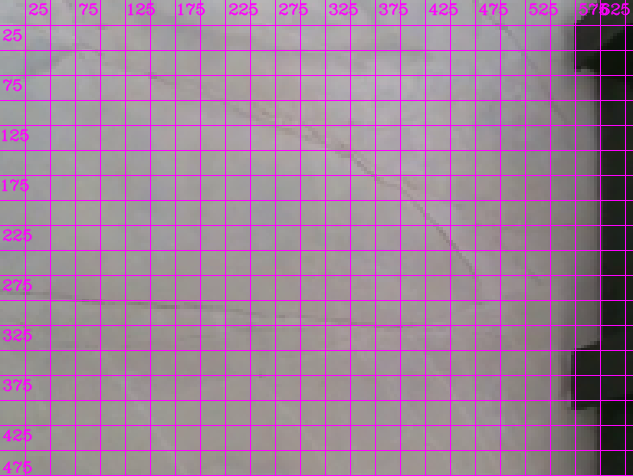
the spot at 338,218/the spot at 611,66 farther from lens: The spot at 611,66
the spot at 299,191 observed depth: 186 mm
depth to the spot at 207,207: 177 mm
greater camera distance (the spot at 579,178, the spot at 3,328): The spot at 579,178
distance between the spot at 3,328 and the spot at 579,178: 139 mm
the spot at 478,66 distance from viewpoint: 216 mm
